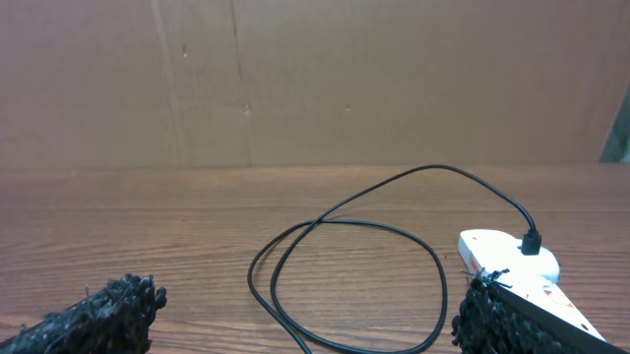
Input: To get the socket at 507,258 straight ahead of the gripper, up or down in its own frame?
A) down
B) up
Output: A
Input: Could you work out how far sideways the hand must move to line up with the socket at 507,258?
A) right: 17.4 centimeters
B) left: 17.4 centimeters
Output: A
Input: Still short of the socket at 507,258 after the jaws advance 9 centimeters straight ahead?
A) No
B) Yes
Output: B
